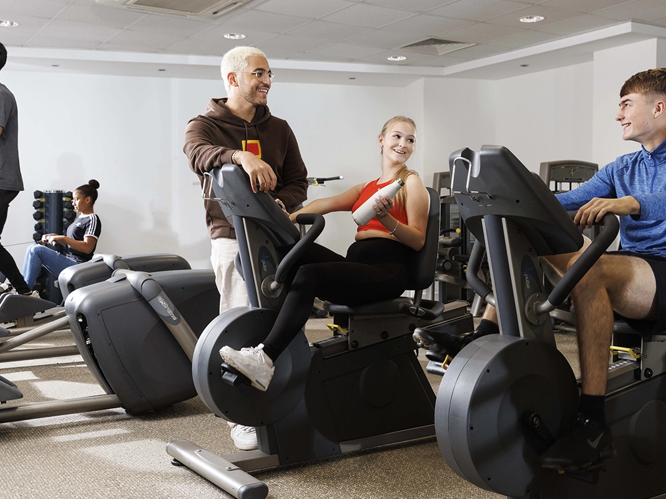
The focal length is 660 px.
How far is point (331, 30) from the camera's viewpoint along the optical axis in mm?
6328

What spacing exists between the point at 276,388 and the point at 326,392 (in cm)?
25

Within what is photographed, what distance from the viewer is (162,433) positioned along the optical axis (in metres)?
2.73

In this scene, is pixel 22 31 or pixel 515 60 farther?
pixel 515 60

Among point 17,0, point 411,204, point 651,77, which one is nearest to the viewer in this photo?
point 651,77

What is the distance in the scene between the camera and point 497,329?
6.40ft

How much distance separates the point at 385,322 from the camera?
2499mm

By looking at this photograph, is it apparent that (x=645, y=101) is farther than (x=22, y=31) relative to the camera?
No

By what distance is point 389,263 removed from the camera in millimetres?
2398

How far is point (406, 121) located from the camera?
2.58m

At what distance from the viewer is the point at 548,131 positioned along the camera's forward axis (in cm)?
811

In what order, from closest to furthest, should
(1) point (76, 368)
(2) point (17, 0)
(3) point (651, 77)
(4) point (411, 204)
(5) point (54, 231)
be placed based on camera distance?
(3) point (651, 77) → (4) point (411, 204) → (1) point (76, 368) → (2) point (17, 0) → (5) point (54, 231)

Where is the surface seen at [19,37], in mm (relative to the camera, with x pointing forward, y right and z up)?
(6240, -2975, 2014)

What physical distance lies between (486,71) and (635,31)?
7.04 ft

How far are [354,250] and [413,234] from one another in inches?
9.3

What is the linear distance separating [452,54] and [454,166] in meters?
6.10

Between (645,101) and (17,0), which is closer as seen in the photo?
(645,101)

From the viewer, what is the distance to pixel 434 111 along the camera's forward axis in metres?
8.27

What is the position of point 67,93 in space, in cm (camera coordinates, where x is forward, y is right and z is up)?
(735, -296, 175)

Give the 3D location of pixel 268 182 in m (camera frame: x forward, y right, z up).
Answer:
(2.08, -0.20, 0.21)

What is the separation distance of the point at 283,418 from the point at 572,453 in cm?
100

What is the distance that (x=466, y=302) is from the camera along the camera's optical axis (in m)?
2.89

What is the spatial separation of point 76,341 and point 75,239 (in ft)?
9.63
